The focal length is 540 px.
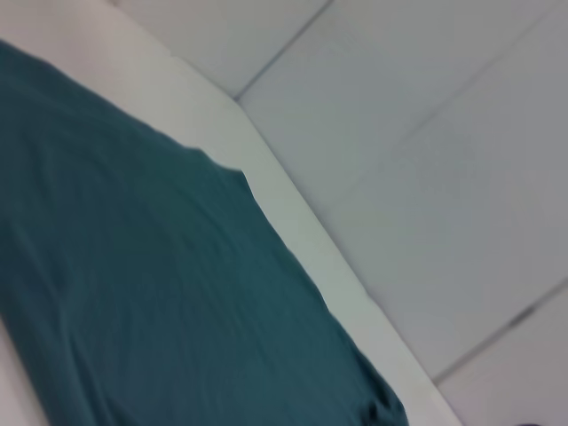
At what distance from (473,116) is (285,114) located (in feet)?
1.40

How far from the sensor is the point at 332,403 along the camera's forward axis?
0.53 m

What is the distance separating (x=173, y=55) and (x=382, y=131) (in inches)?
18.04

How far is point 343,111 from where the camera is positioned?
1.19 m

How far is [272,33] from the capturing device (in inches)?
49.29

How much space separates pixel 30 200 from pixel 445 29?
95.3 cm

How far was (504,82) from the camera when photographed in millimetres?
1014

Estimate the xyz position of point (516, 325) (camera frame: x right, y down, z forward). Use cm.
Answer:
(38.7, 17.6, 88.8)

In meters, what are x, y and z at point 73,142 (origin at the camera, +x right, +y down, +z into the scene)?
(-0.186, -0.068, 0.494)

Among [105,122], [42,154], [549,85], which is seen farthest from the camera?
[549,85]

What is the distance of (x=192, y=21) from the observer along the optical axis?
3.658 feet

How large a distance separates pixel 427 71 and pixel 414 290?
44.6cm

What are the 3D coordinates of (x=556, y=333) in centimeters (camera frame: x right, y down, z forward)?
(43.5, 18.2, 85.5)

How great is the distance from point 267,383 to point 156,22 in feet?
2.75

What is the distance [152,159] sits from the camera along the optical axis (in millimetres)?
619

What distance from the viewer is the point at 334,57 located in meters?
1.23

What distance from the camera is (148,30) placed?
42.26 inches

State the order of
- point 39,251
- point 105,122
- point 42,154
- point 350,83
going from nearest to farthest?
point 39,251 → point 42,154 → point 105,122 → point 350,83

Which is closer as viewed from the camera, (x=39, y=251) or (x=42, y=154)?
(x=39, y=251)

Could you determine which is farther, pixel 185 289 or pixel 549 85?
pixel 549 85

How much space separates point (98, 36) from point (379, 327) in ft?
2.07

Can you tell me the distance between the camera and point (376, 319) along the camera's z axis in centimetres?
93.4

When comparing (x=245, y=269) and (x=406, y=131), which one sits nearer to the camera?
(x=245, y=269)
